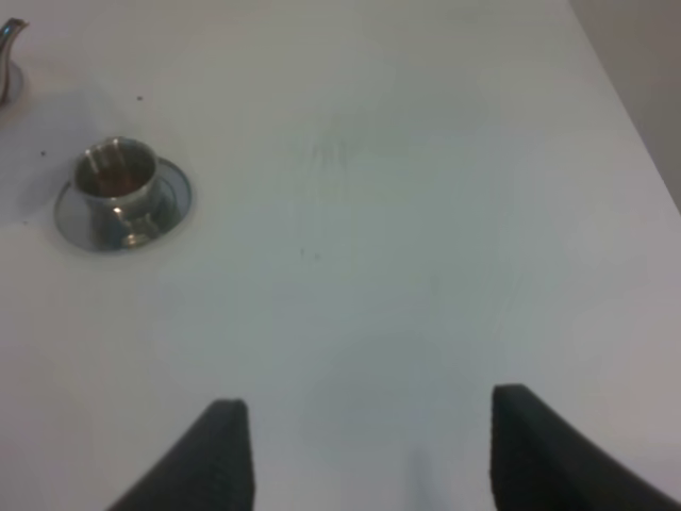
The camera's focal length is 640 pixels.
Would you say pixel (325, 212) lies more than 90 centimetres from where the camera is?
no
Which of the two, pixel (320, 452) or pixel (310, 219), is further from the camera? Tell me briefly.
My answer is pixel (310, 219).
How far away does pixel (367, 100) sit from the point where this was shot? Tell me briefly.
About 55.3 centimetres.
